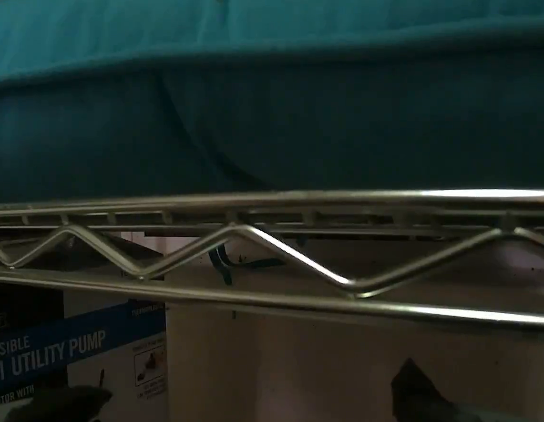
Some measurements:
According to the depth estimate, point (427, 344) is fifty-seven centimetres from the camera.
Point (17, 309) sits thirty-two centimetres from the camera.
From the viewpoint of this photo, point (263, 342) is sixty-six centimetres away.
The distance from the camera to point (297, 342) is sixty-four centimetres.
